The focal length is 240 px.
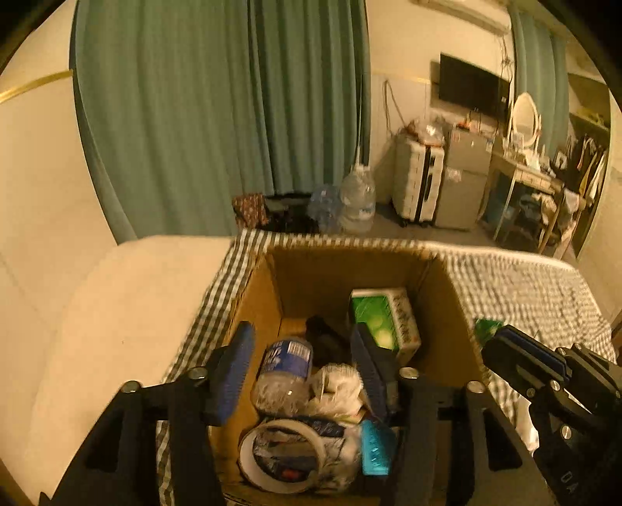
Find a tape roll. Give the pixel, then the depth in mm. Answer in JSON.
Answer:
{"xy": [280, 455], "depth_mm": 185}

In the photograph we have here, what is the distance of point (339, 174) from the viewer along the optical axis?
1.939 m

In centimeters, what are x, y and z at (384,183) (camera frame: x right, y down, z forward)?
(71.6, -71.4, 189.1)

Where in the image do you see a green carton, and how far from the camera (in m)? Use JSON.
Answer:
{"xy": [383, 321], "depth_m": 0.271}

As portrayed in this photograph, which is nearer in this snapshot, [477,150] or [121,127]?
[121,127]

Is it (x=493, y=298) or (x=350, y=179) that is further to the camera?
(x=350, y=179)

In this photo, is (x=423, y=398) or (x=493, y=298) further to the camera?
(x=493, y=298)

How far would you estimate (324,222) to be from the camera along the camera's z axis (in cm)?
164.0

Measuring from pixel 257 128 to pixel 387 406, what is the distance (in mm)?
2053

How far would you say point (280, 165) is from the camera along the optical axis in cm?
195.3

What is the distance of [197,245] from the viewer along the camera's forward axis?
531 millimetres

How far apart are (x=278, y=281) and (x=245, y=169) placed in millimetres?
1629

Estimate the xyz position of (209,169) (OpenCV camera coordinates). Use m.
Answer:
(-0.473, -0.498, 1.092)

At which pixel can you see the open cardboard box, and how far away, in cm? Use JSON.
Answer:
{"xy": [451, 296], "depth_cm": 22.0}

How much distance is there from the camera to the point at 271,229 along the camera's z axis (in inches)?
59.87

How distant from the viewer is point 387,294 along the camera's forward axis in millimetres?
299

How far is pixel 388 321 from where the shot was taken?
0.887 ft

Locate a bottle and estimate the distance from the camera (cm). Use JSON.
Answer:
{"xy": [286, 374], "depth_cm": 24.0}

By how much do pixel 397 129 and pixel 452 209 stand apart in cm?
76.0

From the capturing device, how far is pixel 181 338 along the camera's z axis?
355 millimetres

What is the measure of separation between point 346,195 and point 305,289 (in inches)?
51.87
